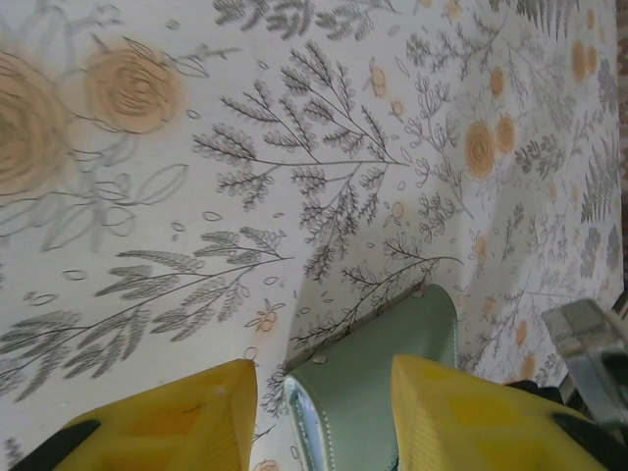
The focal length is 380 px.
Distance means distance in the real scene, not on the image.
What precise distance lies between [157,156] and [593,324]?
0.18 metres

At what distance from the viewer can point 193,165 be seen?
137 mm

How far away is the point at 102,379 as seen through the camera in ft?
0.40

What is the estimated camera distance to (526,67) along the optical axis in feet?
0.99

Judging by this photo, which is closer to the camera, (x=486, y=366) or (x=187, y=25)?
(x=187, y=25)

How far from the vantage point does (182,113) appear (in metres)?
0.13

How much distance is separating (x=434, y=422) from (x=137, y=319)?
4.04 inches

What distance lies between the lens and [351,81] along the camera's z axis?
0.18 metres

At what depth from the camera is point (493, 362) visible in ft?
0.95

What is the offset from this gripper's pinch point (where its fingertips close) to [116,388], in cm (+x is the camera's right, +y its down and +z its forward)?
(-6.8, 1.5, 3.0)

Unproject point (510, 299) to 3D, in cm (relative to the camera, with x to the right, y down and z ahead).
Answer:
(15.5, 5.1, 30.5)

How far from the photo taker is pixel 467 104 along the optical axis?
251mm

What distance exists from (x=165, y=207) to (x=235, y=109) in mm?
46

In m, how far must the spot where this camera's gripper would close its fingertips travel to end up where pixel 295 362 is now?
0.08

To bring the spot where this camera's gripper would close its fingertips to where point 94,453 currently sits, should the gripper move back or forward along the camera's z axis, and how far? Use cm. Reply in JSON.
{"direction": "back", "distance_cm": 3.7}

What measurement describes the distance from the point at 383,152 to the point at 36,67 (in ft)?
0.48

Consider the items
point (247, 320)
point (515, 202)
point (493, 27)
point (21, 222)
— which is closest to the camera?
point (21, 222)

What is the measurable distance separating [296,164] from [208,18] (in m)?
0.06

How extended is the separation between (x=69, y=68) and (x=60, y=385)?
0.311ft

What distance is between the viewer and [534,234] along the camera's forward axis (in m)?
0.33

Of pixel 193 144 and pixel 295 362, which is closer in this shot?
pixel 193 144

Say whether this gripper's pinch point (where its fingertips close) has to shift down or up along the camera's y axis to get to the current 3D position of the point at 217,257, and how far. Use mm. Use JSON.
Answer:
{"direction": "up", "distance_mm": 26}

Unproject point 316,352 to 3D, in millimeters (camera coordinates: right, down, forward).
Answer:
(0, 54, 178)

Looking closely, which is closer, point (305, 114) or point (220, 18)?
point (220, 18)

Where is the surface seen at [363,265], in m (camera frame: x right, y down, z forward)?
(0.024, 0.015, 0.195)

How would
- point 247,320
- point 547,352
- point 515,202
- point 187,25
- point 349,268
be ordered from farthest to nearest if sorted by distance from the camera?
point 547,352 > point 515,202 > point 349,268 > point 247,320 > point 187,25

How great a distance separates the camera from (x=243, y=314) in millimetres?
153
